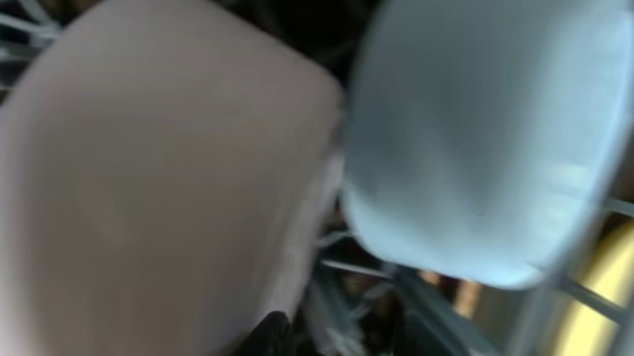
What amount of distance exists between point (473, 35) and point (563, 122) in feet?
0.13

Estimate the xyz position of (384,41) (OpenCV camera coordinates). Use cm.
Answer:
(1.9, -3.8, 12.0)

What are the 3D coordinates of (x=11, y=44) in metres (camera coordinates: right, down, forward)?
(-0.115, -0.050, 0.167)

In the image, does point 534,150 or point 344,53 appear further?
point 344,53

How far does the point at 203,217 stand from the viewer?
9.4cm

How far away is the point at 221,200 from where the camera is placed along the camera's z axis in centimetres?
9.6

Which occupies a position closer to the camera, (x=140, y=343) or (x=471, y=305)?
(x=140, y=343)

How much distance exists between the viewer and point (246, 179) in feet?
0.32

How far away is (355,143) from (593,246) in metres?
0.21

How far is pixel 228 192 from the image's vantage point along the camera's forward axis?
9.6 centimetres

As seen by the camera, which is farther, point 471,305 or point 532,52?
point 471,305

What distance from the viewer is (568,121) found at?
0.13 metres

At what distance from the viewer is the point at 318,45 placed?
194 millimetres

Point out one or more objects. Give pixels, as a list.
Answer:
- pale pink bowl (138,184)
- light blue bowl (493,118)

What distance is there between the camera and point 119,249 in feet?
0.29

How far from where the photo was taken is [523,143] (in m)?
0.12

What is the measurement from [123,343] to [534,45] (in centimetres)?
12.2

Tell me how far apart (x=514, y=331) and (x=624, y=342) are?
1.80 inches
